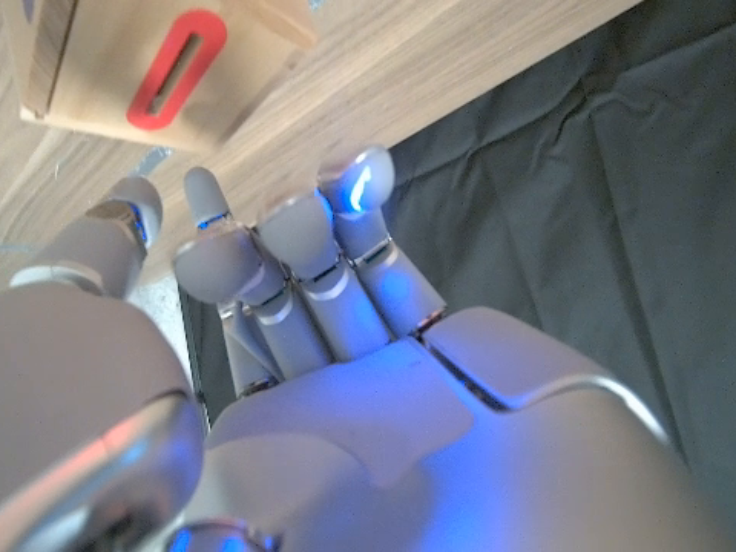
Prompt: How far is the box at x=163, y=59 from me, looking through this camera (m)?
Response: Maybe 0.12 m.

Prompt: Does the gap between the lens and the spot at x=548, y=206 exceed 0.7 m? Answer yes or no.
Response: no

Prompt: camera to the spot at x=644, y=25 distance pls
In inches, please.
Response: Looks like 16 in.

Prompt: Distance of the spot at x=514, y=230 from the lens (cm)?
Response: Roughly 46 cm.

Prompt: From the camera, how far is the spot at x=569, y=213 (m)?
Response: The depth is 0.44 m.

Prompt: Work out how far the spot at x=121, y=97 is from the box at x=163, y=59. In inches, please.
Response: Close to 1 in.

